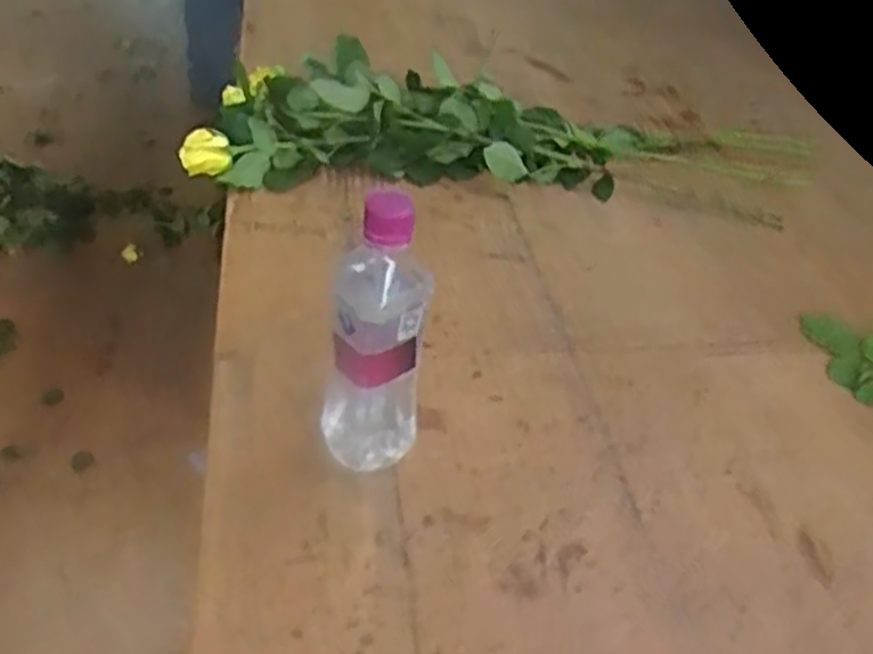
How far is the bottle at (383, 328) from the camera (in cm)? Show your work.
Endpoints: (392, 188), (365, 471)
Real span ≈ 18.2 cm
Span in the image = √((392 − 365)² + (471 − 188)²) = 284 px
Focal length ≈ 850 px
Depth = focal length × real span / span in the image = 850 × 18.2 / 284 = 54.5 cm
